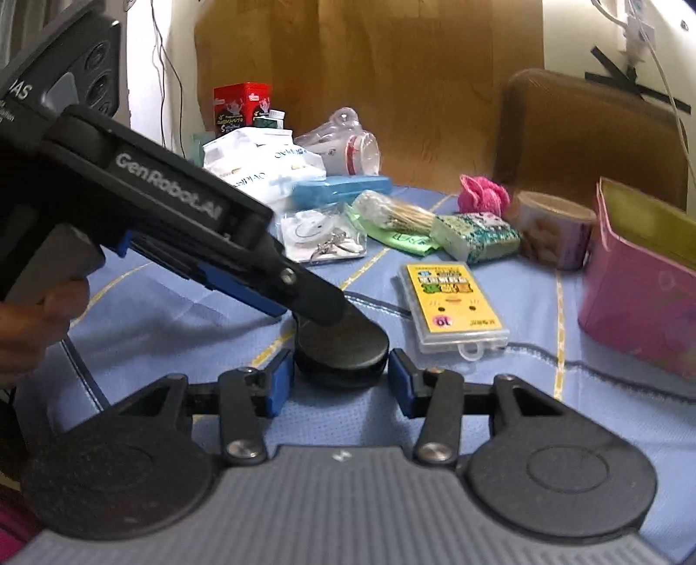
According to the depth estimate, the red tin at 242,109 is 51.5 cm from the camera.
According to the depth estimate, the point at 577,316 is 18.9 cm from the camera.
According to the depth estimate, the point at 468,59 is 41.3 cm from the camera.
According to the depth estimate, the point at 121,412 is 6.3 cm from the camera.
